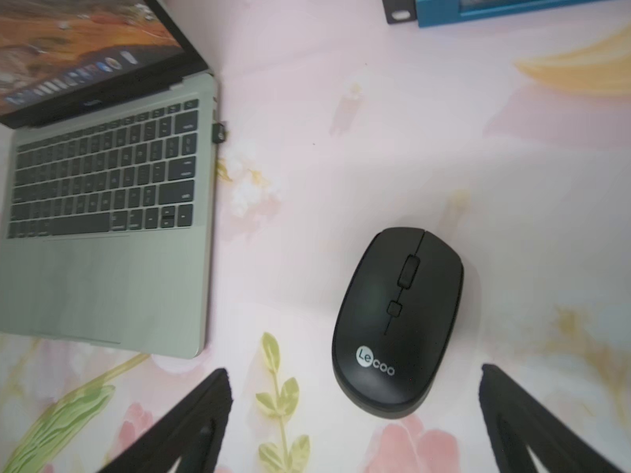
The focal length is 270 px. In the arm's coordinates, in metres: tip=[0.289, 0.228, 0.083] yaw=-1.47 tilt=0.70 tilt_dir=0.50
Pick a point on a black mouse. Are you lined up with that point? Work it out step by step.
Black mouse: at (396, 323)
Going straight down, the gripper lands at: (378, 354)
Error right in the picture ≈ 0.009 m
Error up in the picture ≈ 0.013 m
Picture right, in the arm's axes = (cos(yaw), sin(yaw)) = (cos(-1.47), sin(-1.47)) = (0.101, -0.995)
Picture up, in the arm's axes = (-sin(yaw), cos(yaw)) = (0.995, 0.101)
Move = error right * picture right + error up * picture up = 0.009 * (0.101, -0.995) + 0.013 * (0.995, 0.101) = (0.014, -0.008) m
Goal = tip + move = (0.289, 0.228) + (0.014, -0.008) = (0.303, 0.220) m
Distance to move = sqrt(0.014^2 + (-0.008)^2) = 0.016 m
Lined up (within 0.02 m)? 0.016 < 0.02, so yes
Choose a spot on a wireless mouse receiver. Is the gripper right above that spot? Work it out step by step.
Wireless mouse receiver: at (219, 132)
Going straight down, the gripper lands at: (378, 354)
Error right in the picture ≈ -0.132 m
Error up in the picture ≈ 0.142 m
Picture right, in the arm's axes = (cos(yaw), sin(yaw)) = (cos(-1.47), sin(-1.47)) = (0.101, -0.995)
Picture up, in the arm's axes = (-sin(yaw), cos(yaw)) = (0.995, 0.101)
Move = error right * picture right + error up * picture up = -0.132 * (0.101, -0.995) + 0.142 * (0.995, 0.101) = (0.128, 0.146) m
Goal = tip + move = (0.289, 0.228) + (0.128, 0.146) = (0.417, 0.374) m
Distance to move = sqrt(0.128^2 + 0.146^2) = 0.194 m
Lined up (within 0.02 m)? 0.194 >= 0.02, so no
